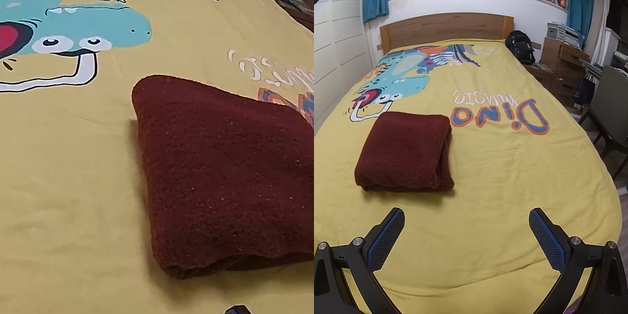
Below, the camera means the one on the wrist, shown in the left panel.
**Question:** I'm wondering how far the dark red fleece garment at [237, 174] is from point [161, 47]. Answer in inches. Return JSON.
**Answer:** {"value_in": 16.1}

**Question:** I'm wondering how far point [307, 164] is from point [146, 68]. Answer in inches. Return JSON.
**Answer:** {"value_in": 12.9}

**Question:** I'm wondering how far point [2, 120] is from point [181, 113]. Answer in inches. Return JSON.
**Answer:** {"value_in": 10.1}

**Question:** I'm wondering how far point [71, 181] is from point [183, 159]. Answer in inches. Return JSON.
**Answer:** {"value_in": 5.4}

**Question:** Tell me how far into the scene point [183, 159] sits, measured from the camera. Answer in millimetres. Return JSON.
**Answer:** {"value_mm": 298}

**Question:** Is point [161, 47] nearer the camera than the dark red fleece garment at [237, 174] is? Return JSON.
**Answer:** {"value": false}

